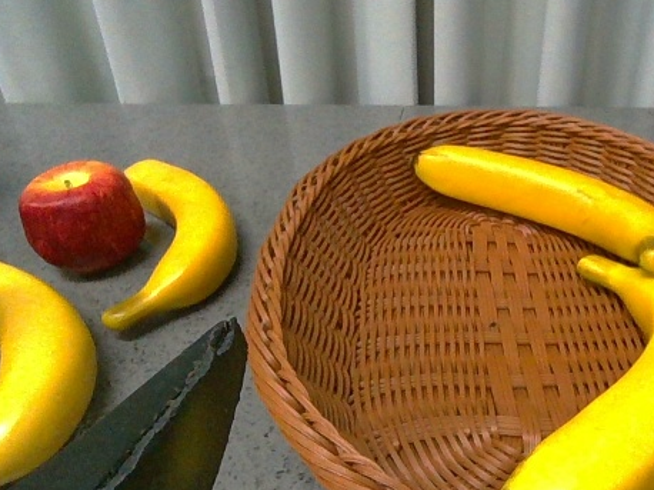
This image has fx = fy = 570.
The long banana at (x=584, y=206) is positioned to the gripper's right.
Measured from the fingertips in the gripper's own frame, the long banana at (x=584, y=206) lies 9.9 centimeters right, 11.0 centimeters down and 23.1 centimeters forward.
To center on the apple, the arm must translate left.
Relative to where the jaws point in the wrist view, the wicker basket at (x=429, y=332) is 14.9 centimeters down.
